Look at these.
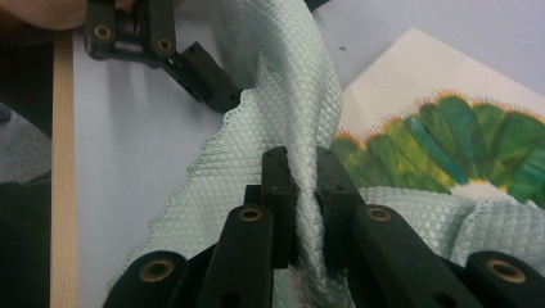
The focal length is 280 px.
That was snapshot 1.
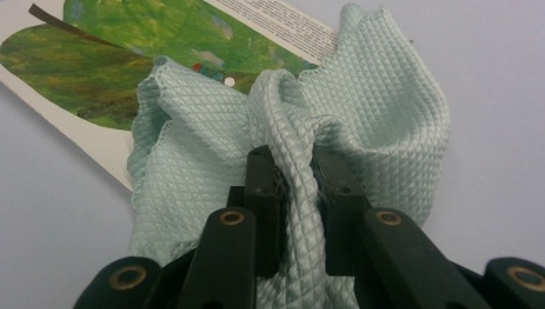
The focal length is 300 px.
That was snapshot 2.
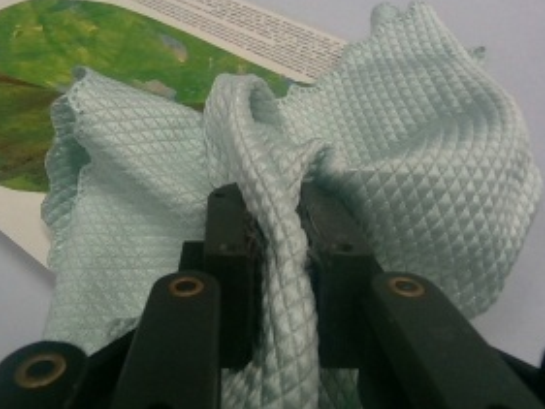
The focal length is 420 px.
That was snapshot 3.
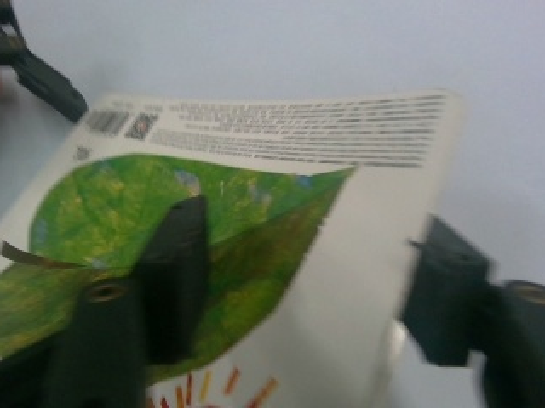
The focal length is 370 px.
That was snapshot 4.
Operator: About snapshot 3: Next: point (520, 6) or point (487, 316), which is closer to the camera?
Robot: point (487, 316)
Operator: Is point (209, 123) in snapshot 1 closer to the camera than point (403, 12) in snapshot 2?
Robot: Yes.
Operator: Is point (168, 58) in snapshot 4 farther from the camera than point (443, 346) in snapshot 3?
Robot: Yes.
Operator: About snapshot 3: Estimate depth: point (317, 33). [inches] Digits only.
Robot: 6.6
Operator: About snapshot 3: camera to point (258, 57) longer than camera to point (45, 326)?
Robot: Yes.
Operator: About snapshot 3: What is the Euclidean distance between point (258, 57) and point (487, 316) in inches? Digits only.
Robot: 4.4
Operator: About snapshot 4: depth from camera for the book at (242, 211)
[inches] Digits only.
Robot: 4.7
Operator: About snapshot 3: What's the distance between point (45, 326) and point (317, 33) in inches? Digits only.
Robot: 5.5
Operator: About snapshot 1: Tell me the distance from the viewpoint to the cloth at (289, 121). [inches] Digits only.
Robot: 3.7
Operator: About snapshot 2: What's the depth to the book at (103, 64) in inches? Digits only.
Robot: 5.4
